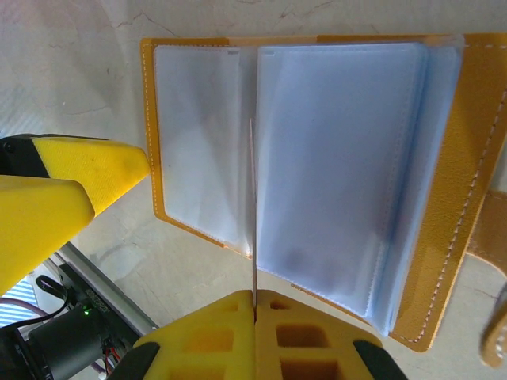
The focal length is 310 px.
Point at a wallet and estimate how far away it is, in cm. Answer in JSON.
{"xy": [333, 150], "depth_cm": 10.7}
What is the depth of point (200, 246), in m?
0.192
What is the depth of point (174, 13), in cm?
15.1
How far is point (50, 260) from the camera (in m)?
0.432
